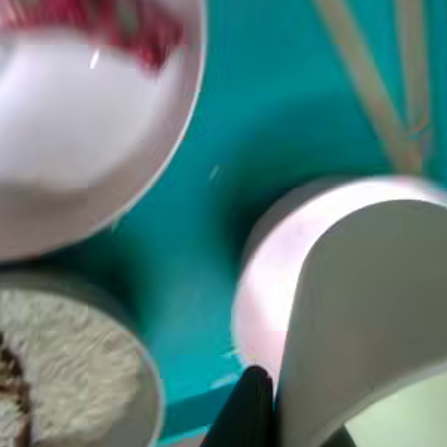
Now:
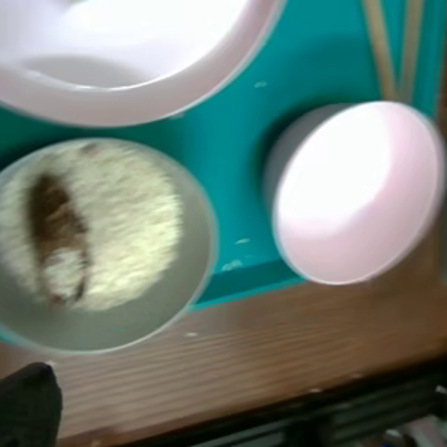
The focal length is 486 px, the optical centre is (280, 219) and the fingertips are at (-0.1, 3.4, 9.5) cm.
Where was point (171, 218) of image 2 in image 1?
[125, 344]
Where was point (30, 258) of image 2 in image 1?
out of view
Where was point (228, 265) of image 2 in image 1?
[218, 382]
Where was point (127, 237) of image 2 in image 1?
[75, 371]
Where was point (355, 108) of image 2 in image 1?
[334, 191]
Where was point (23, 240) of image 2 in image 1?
out of view
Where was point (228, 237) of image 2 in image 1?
[211, 349]
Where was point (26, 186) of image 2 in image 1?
out of view
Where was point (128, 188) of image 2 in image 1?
[66, 317]
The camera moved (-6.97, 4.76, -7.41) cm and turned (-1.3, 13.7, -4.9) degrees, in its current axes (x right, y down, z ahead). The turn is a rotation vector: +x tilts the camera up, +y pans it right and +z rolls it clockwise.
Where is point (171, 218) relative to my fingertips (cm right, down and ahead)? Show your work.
Same point in image 1: (125, 344)
Lens distortion: small
Without the rotation = (125, 344) rotated by (1.3, -13.7, 4.9) degrees = (-26, 326)
Parallax in x = -26 - 171 = -197 px
Pixels from centre = -26 - 280 = -306 px
Depth = (focal length × move right - pixels from centre × move ahead) / parallax = (486 × (-6.97) - (-306) × (-7.41)) / (-197) = (-3387.42 - 2267.46) / (-197) = -5654.88 / (-197) = 28.7 cm
Right of the camera = (x - centre x) × depth / focal length = (171 - 280) × 28.7 / 486 = -6.4 cm
Down from the camera = (y - centre y) × depth / focal length = (218 - 219) × 28.7 / 486 = -0.1 cm
Offset = (right, down, depth) - fingertips = (-6.4, -0.1, 28.7) - (-0.1, 3.4, 9.5) = (-6.3, -3.5, 19.2) cm
Would the fingertips close on that exact spot? no
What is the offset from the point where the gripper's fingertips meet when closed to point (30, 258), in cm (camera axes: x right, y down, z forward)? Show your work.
Same point in image 1: out of view, so can't triangulate
Depth by eye ≈ 25.8 cm
Right of the camera = (x - centre x) × depth / focal length = (30 - 280) × 25.8 / 486 = -13.3 cm
Down from the camera = (y - centre y) × depth / focal length = (258 - 219) × 25.8 / 486 = 2.1 cm
Offset = (right, down, depth) - fingertips = (-13.3, 2.1, 25.8) - (-0.1, 3.4, 9.5) = (-13.2, -1.3, 16.3) cm
Would the fingertips close on that exact spot? no
